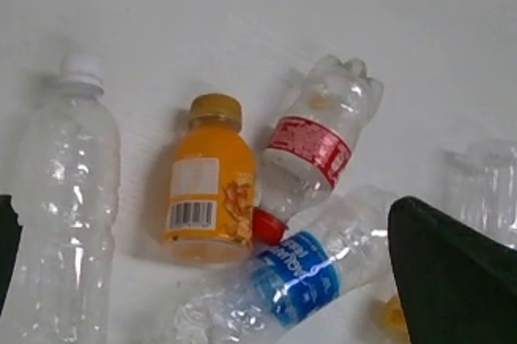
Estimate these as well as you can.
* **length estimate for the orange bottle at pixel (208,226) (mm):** 122
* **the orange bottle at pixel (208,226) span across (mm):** 57
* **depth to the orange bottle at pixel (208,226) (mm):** 400
